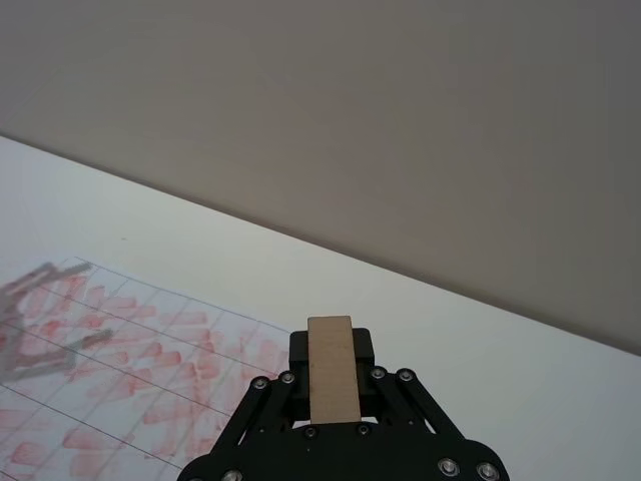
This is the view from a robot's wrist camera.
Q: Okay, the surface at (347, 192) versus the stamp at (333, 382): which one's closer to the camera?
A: the stamp at (333, 382)
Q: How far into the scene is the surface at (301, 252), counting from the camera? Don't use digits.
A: thirty-eight centimetres
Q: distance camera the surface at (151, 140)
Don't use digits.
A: forty-four centimetres
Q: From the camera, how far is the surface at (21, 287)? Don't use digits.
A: thirty-three centimetres
